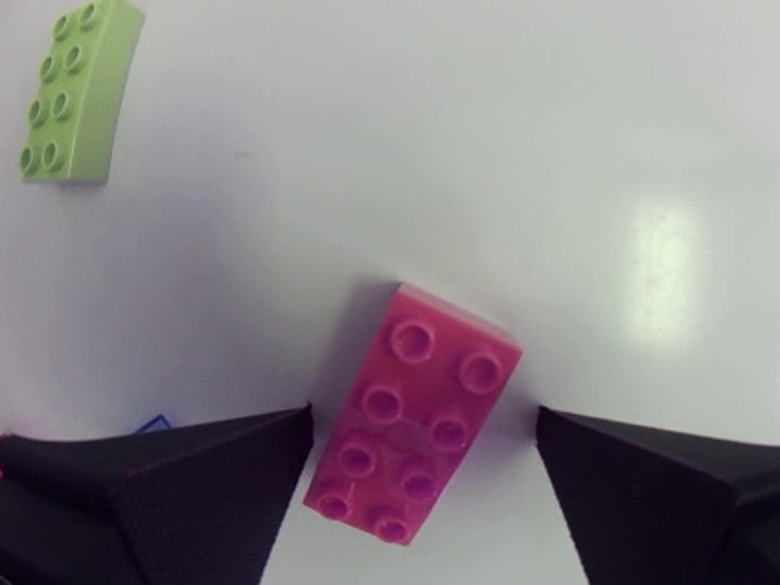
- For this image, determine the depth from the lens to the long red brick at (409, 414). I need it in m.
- 0.101 m
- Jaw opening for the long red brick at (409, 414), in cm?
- 3.3 cm
